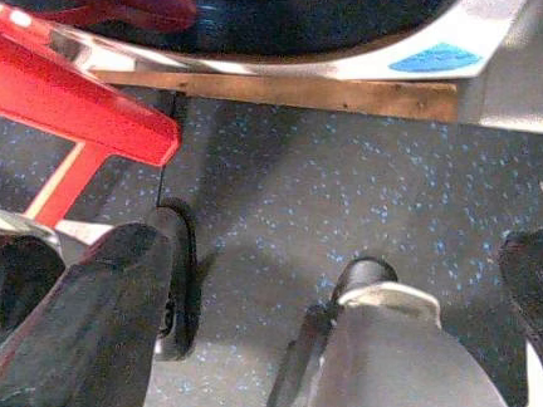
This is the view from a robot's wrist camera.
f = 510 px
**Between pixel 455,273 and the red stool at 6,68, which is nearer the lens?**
red stool at 6,68

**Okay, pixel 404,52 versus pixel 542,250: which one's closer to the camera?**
pixel 542,250

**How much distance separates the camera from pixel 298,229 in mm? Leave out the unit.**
619

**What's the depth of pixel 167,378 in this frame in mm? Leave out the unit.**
657

